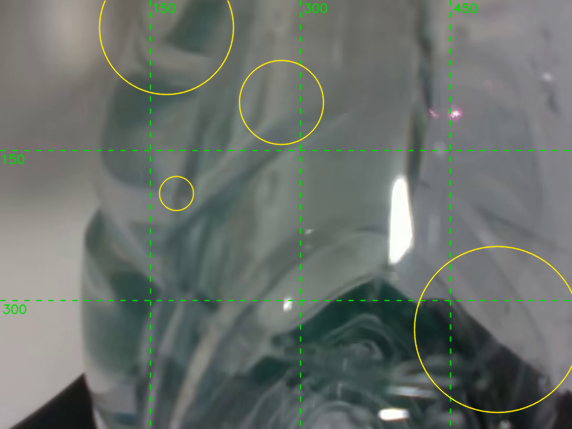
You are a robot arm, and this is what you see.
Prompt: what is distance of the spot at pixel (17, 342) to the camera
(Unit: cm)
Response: approx. 18.6 cm

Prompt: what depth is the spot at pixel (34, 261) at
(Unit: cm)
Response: approx. 18.2 cm

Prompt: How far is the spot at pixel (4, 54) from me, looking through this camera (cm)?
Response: approx. 15.5 cm

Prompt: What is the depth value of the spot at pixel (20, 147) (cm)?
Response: approx. 16.4 cm

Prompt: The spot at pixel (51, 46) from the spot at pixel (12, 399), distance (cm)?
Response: approx. 11.8 cm

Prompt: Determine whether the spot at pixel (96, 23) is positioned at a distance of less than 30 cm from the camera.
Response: yes

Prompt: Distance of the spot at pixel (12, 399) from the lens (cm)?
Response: approx. 18.8 cm

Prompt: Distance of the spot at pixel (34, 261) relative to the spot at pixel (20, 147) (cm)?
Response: approx. 4.0 cm

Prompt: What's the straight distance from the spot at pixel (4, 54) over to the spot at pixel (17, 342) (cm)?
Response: approx. 9.5 cm

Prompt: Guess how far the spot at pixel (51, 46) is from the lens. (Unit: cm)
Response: approx. 16.4 cm

